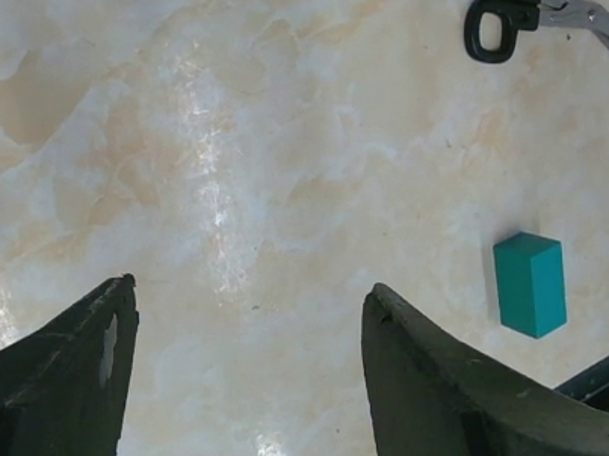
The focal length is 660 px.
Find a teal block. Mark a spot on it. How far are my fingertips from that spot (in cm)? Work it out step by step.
Where the fingertips would meet: pixel (243, 300), depth ≈ 14.9 cm
Teal block: pixel (528, 254), depth ≈ 34.3 cm
Forward = object depth - fingertip depth = 34.3 - 14.9 = 19.4 cm
Right of the fingertips ≈ 15.0 cm
Down from the fingertips ≈ 0.1 cm
Straight-line distance = √(forward² + right² + down²) = √(19.4² + 15.0² + 0.1²) = 24.5 cm
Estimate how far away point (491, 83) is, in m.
0.34
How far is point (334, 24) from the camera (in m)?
0.28
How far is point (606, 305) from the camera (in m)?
0.42
